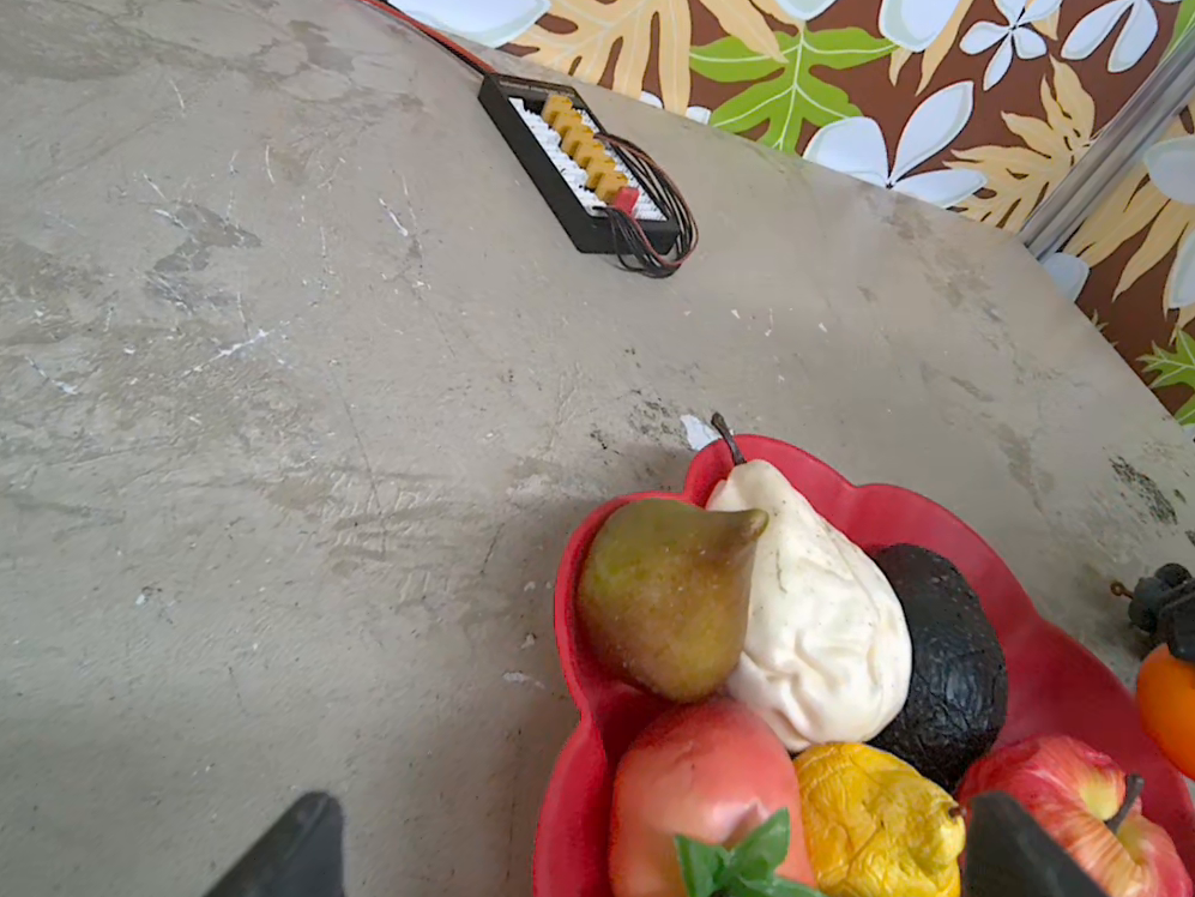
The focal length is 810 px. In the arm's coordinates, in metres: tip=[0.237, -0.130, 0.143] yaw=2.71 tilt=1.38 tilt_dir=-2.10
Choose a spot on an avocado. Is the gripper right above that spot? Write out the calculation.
Avocado: pixel (943, 727)
Where the gripper would land: below the picture
Gap right in the picture ≈ 0.156 m
Gap up in the picture ≈ 0.098 m
Picture right, in the arm's axes = (cos(yaw), sin(yaw)) = (cos(2.71), sin(2.71)) = (-0.908, 0.418)
Picture up, in the arm's axes = (-sin(yaw), cos(yaw)) = (-0.418, -0.908)
Move = gap right * picture right + gap up * picture up = 0.156 * (-0.908, 0.418) + 0.098 * (-0.418, -0.908) = (-0.183, -0.024) m
New position = tip + move = (0.237, -0.130) + (-0.183, -0.024) = (0.054, -0.154) m
Length of the move = sqrt((-0.183)^2 + (-0.024)^2) = 0.185 m
Lined up (within 0.02 m)? 0.185 >= 0.02, so no
